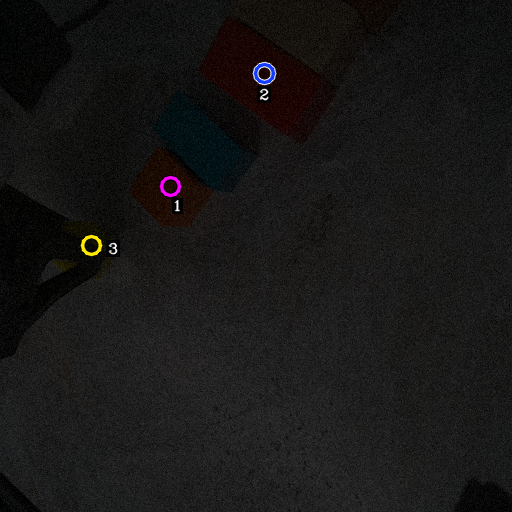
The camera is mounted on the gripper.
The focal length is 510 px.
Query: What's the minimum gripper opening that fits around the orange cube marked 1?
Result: About 3.8 cm.
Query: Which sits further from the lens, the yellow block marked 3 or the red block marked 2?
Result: The yellow block.
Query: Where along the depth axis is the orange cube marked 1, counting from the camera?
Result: About 27.4 cm.
